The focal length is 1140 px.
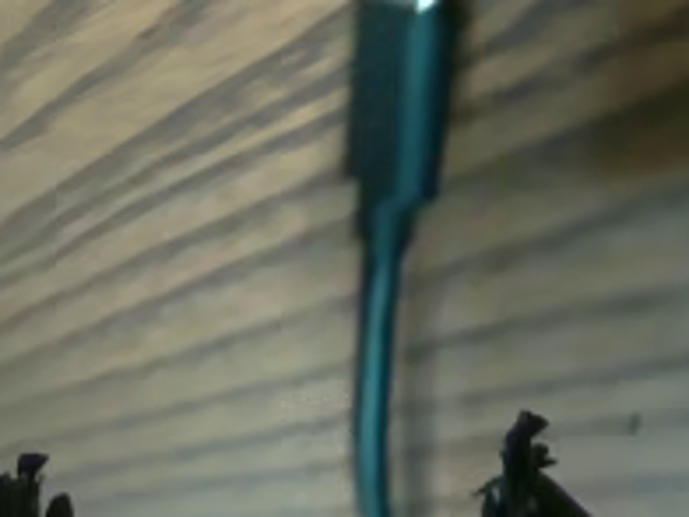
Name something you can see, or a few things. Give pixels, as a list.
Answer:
- thin black charger cable (381, 413)

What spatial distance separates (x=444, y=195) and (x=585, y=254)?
17mm

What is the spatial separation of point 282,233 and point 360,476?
0.04 m

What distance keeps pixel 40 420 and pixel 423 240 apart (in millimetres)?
97

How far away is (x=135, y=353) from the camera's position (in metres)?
0.18

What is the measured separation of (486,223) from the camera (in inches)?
5.05

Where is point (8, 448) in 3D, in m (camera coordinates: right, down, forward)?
(-0.063, 0.035, 0.214)

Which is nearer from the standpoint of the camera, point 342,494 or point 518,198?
point 518,198

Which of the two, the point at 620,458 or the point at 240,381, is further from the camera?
the point at 240,381

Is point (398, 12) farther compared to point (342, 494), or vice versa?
point (342, 494)

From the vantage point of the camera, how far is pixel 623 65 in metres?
0.11

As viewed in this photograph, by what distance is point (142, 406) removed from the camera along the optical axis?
7.20 inches

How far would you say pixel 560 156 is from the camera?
11.9cm

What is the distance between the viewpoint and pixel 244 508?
181 millimetres

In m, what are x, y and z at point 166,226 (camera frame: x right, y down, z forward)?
(-0.025, -0.005, 0.158)

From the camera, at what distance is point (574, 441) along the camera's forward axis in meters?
0.14

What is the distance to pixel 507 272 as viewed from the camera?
13.0 cm

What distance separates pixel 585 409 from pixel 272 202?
45mm
